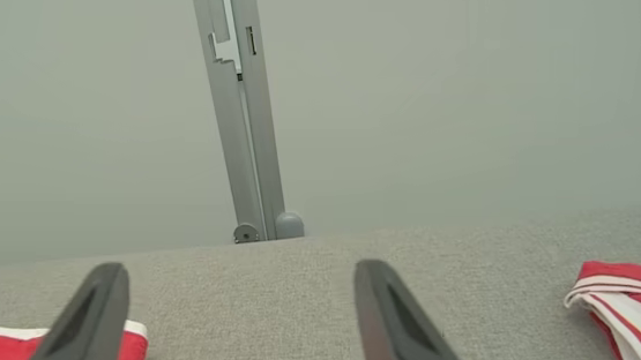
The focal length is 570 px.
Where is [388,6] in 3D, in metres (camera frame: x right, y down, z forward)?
(0.078, -0.208, 0.733)

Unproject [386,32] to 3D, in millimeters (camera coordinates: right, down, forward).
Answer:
(77, -179, 744)

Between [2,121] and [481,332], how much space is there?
2.298 feet

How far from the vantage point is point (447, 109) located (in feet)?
2.56

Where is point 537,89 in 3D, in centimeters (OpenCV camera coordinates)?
(26.4, -10.9, 77.3)

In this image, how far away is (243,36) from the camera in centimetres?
73.9

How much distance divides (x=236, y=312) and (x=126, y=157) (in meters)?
0.48

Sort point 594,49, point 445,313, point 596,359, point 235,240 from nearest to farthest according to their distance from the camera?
point 596,359 < point 445,313 < point 594,49 < point 235,240

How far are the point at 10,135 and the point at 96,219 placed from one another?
6.73 inches

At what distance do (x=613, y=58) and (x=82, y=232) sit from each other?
740mm

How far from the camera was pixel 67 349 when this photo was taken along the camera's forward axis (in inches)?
3.16

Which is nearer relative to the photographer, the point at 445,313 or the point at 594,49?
the point at 445,313

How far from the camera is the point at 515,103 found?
77.9 cm

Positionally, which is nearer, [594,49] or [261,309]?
[261,309]

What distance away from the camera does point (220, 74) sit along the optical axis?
29.52 inches

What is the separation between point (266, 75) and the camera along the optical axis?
0.76 meters

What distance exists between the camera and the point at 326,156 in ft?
2.62

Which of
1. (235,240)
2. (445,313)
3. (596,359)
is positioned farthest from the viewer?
(235,240)

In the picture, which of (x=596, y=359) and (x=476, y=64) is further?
(x=476, y=64)

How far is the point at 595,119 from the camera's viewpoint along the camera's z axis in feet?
2.59

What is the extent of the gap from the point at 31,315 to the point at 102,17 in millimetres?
452

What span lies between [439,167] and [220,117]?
0.990 ft

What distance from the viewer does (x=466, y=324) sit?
0.34 meters
